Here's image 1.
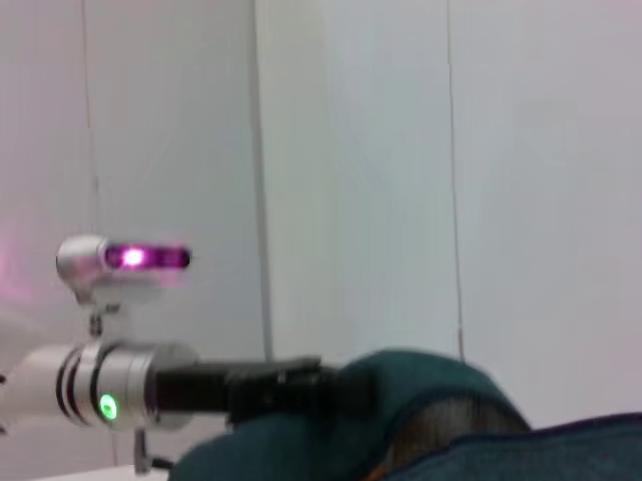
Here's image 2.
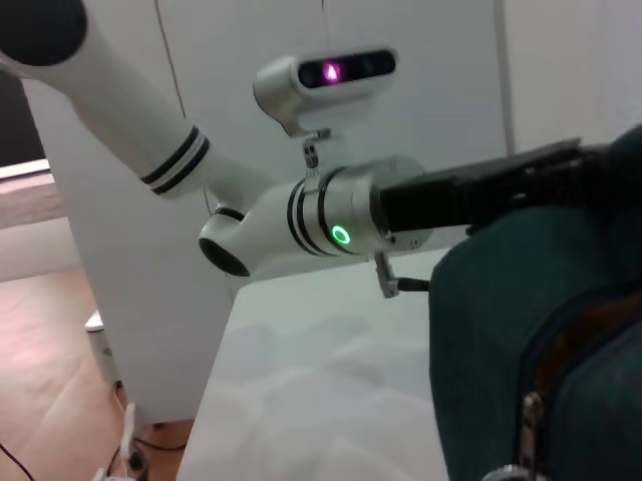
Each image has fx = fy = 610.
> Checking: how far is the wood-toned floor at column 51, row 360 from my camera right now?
It's 2.30 m away.
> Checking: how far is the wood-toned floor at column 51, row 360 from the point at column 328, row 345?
Roughly 2.05 m in a straight line.
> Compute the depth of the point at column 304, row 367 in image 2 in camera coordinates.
I'd estimate 0.53 m.
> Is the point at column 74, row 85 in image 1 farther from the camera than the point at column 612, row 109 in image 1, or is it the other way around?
the point at column 74, row 85 in image 1
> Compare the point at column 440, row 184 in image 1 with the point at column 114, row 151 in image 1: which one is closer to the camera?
The point at column 440, row 184 in image 1, I think.
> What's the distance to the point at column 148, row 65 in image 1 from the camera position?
That's 1.34 m.
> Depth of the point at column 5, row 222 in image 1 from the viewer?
It's roughly 1.30 m from the lens.
